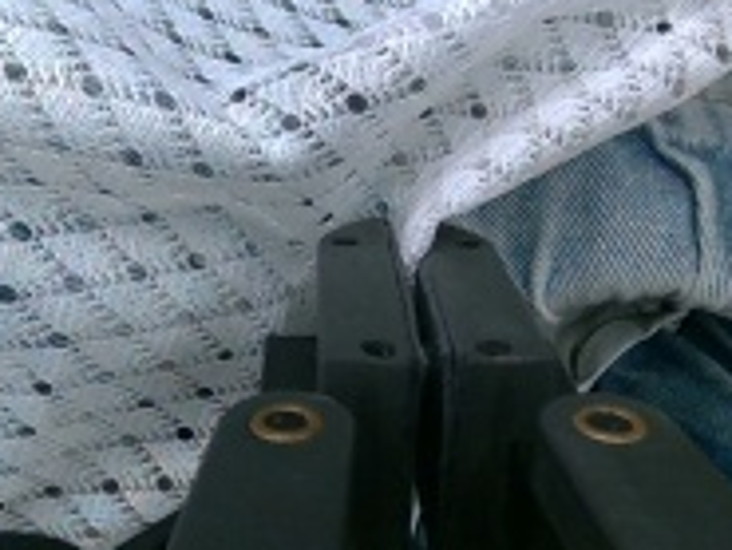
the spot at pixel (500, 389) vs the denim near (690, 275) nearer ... spot at pixel (500, 389)
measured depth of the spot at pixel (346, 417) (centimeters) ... 7.5
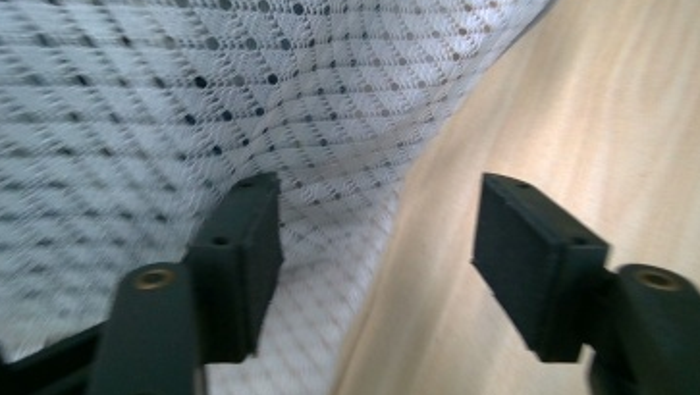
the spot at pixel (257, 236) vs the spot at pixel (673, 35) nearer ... spot at pixel (257, 236)
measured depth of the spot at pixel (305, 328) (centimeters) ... 12.8
